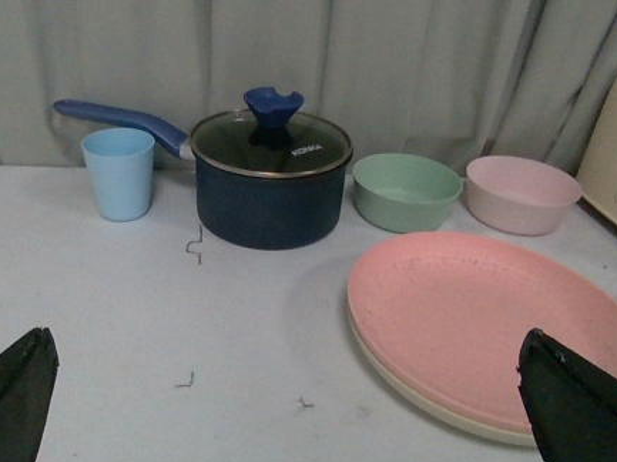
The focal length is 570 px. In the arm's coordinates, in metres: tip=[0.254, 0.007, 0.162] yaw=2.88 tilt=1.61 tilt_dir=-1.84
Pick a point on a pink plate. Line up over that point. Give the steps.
Pink plate: pixel (445, 304)
Spot straight below the gripper: below the picture
Error right in the picture: about 0.195 m
Error up in the picture: about 0.321 m
Picture right, in the arm's axes = (cos(yaw), sin(yaw)) = (cos(2.88), sin(2.88)) = (-0.966, 0.259)
Picture up, in the arm's axes = (-sin(yaw), cos(yaw)) = (-0.259, -0.966)
Move = error right * picture right + error up * picture up = 0.195 * (-0.966, 0.259) + 0.321 * (-0.259, -0.966) = (-0.272, -0.260) m
Target = tip + move = (0.254, 0.007) + (-0.272, -0.260) = (-0.018, -0.253) m
Distance to move = sqrt((-0.272)^2 + (-0.260)^2) = 0.376 m
Lined up to begin with (within 0.02 m)? 0.376 >= 0.02, so no
